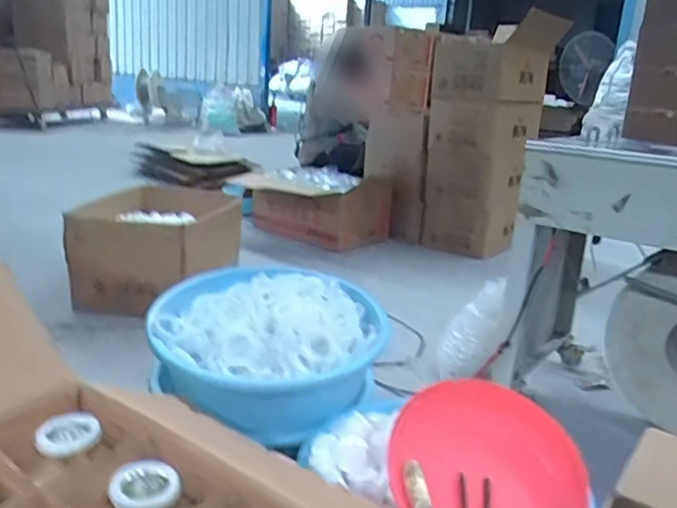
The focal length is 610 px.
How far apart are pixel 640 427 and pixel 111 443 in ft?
4.948

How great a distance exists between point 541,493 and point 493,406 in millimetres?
108

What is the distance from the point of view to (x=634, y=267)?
148.5 centimetres

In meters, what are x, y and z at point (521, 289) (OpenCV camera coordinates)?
(0.507, 0.097, 1.680)

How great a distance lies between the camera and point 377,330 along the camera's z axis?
3.083 ft

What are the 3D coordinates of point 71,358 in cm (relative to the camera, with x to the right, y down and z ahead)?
(-81.6, 32.1, 185.8)

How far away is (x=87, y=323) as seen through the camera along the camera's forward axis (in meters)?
1.875

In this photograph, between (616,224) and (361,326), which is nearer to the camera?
(361,326)

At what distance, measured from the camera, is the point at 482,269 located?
2714 mm

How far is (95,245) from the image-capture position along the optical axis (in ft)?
6.670

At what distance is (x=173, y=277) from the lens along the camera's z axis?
202.2 centimetres

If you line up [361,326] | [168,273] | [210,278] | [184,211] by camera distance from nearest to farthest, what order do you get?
[361,326] → [210,278] → [168,273] → [184,211]

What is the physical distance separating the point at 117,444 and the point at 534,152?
3.771ft

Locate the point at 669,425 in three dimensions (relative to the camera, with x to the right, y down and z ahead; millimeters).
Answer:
(825, 427, 1514)

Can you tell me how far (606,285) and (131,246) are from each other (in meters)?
1.450

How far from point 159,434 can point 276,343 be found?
1.079ft

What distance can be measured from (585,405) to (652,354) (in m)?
0.310

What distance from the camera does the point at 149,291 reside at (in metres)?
2.050

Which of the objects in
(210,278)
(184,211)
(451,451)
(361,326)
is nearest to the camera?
(451,451)

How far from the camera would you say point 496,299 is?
1.715 m

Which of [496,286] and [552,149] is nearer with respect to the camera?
[552,149]

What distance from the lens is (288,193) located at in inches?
116.75

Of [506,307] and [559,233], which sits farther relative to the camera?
[506,307]
